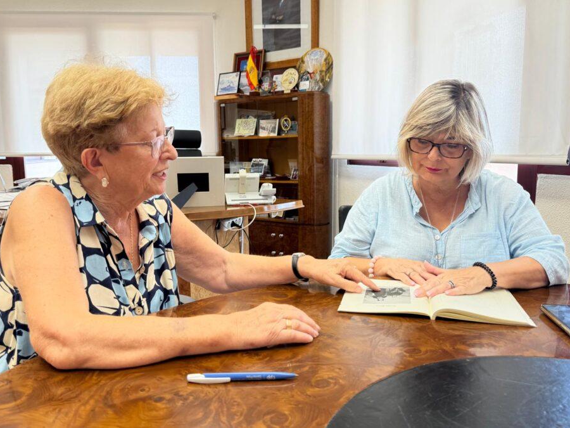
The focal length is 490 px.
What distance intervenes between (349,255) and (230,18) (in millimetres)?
3888

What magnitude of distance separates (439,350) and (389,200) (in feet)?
2.79

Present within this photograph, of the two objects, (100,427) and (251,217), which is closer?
(100,427)

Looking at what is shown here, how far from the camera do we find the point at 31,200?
976mm

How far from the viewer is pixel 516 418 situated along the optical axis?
0.65m

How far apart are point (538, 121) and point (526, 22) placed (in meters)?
0.53

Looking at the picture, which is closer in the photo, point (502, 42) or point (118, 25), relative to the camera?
point (502, 42)

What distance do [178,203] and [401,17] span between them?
2.12m

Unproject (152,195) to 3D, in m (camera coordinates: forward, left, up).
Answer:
(1.17, 0.32, 0.04)

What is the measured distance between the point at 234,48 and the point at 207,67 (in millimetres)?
336

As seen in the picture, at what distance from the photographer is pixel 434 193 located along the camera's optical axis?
164 cm

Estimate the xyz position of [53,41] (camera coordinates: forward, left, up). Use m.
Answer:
(4.94, 2.34, 1.74)

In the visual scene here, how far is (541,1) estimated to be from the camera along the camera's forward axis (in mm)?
2509

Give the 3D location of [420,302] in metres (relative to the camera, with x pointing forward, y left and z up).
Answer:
(1.11, -0.31, -0.20)

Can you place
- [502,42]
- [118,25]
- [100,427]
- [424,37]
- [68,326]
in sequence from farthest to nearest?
[118,25] → [424,37] → [502,42] → [68,326] → [100,427]

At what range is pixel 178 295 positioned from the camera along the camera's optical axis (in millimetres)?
1305

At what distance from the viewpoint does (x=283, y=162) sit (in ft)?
14.4

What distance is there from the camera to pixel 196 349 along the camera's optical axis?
2.76ft

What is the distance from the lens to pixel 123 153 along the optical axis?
1090 millimetres

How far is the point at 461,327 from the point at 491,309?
0.13 m

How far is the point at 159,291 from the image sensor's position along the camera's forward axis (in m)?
1.22

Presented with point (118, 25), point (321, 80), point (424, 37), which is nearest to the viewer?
point (424, 37)

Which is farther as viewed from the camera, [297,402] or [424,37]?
[424,37]
